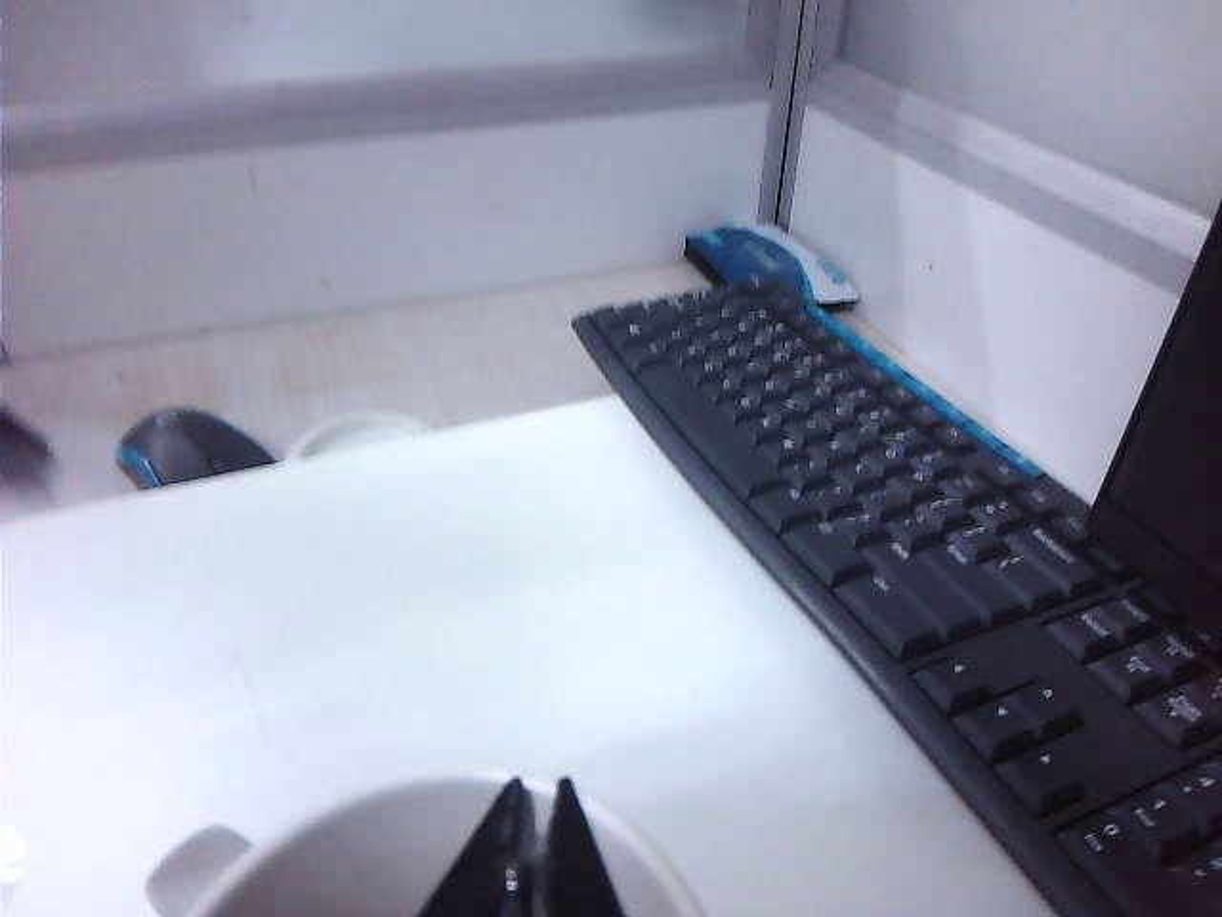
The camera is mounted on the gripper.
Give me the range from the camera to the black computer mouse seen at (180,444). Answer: ~47.6 cm
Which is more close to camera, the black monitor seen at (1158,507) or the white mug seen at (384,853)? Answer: the white mug
